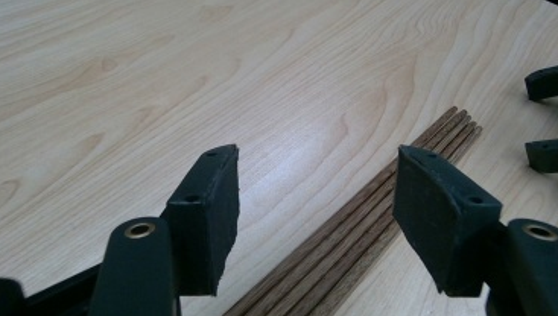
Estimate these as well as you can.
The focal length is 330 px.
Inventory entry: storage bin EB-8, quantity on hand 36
whats closer to the camera the chopsticks at [342, 236] or the point at [69, 116]
Answer:
The chopsticks at [342, 236]
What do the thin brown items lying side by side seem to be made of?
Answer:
They seem to be made of wood.
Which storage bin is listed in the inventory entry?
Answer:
EB-8
How far into the scene is the point at [122, 104], counting from the camera?
Answer:
22.7 centimetres
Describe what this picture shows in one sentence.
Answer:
A bundle of thin brown sticks, which look like chopsticks, lies diagonally on a pale wood-grain surface, with black gripper fingers in the foreground and two dark objects partly in view at the right edge.
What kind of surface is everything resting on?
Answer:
A light wood-grain tabletop
